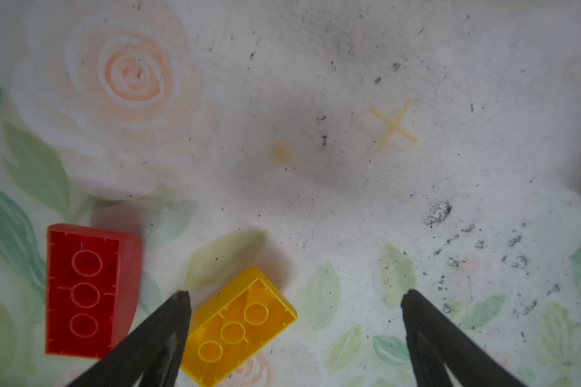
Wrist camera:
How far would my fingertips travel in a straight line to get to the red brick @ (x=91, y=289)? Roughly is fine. about 10 cm
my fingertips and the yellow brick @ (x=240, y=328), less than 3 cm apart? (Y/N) N
